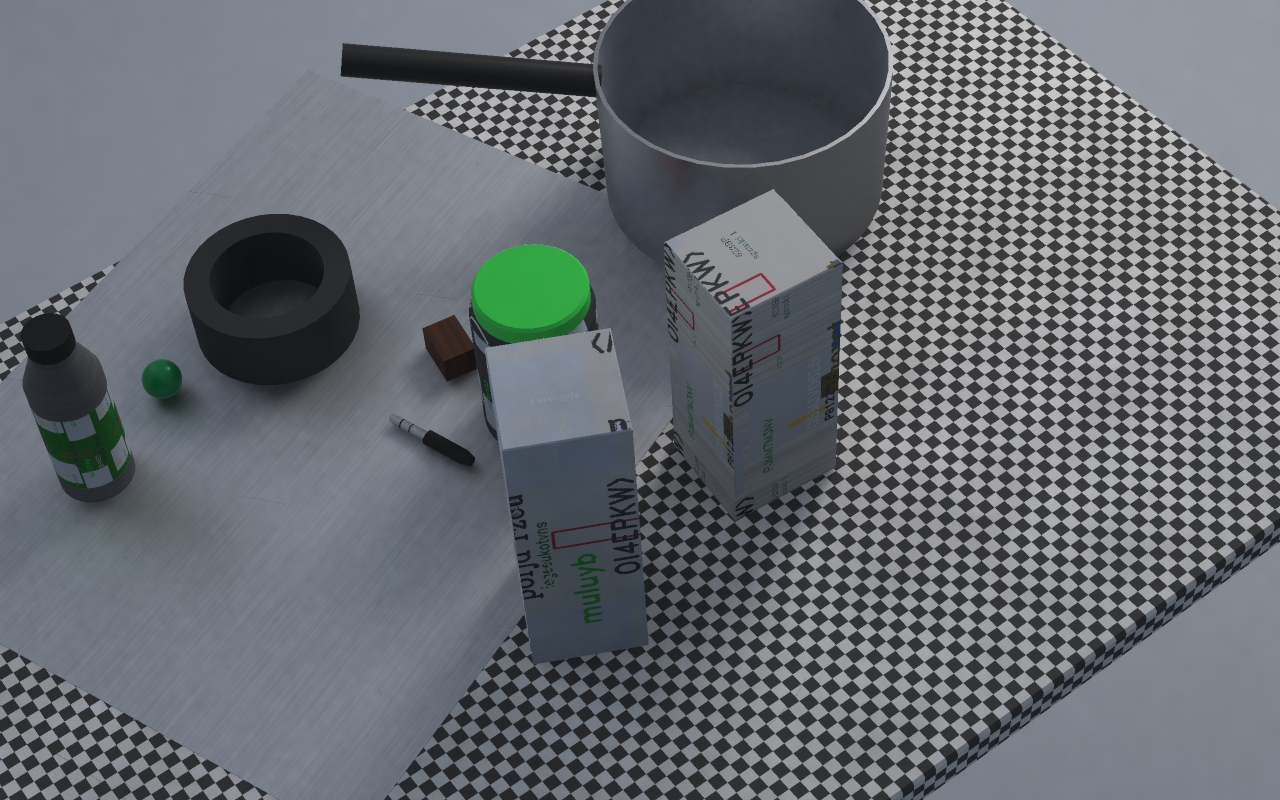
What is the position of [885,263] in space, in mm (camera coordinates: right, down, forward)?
(167, -93, 1604)

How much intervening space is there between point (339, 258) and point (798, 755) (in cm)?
46.2

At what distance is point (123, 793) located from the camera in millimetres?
1372

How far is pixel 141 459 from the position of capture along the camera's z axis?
5.005ft

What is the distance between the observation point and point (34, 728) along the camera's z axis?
4.601 feet

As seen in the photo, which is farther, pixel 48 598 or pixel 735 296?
pixel 48 598

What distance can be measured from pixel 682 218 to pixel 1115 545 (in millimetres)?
355

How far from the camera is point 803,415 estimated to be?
56.43 inches

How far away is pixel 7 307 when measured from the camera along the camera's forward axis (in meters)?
2.503

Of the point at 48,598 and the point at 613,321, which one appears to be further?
the point at 613,321

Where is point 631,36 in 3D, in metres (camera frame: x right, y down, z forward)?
(-0.006, -0.252, 1.632)

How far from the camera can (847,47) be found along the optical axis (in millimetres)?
1641

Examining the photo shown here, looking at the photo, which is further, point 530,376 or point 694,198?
point 694,198

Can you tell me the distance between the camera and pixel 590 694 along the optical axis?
140.0 centimetres

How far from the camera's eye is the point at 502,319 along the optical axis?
142.0cm

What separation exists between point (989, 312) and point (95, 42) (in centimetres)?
151.4

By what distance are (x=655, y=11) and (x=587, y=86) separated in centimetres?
10.2
